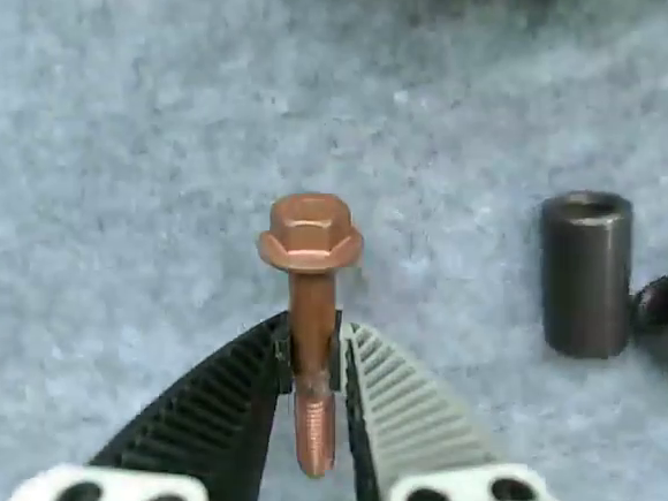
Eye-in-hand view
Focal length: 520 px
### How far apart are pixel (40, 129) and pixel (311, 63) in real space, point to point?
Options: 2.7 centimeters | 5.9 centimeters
5.9 centimeters

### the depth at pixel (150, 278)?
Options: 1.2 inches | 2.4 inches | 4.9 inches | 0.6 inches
4.9 inches

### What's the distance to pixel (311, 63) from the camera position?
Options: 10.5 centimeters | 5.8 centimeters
10.5 centimeters

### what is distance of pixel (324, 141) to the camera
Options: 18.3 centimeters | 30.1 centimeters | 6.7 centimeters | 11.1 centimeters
11.1 centimeters

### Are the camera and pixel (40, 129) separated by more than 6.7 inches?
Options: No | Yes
No

